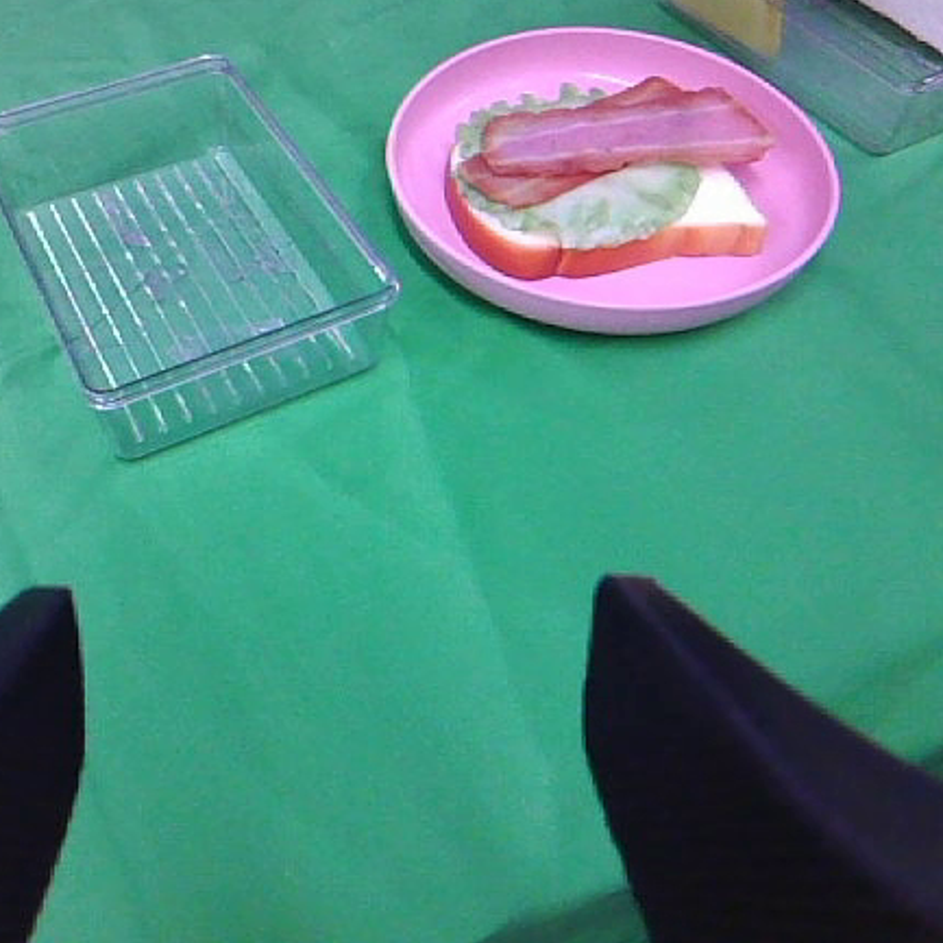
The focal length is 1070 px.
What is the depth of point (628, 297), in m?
0.490
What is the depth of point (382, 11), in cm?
65.7
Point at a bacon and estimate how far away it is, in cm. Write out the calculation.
Position in the image: (704, 127)
Endpoints: (485, 136), (752, 116)
Size in pixels = √((752 - 485)² + (136 - 116)²) = 268 px
True size ≈ 13.0 cm
Depth = focal length · true size / size in pixels = 1070 · 13.0 / 268 = 51.9 cm
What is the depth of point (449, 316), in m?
0.490
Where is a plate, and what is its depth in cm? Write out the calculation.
Position in the image: (795, 184)
Endpoints: (391, 126), (826, 235)
Size in pixels = √((826 - 391)² + (235 - 126)²) = 448 px
True size ≈ 20.6 cm
Depth = focal length · true size / size in pixels = 1070 · 20.6 / 448 = 49.2 cm
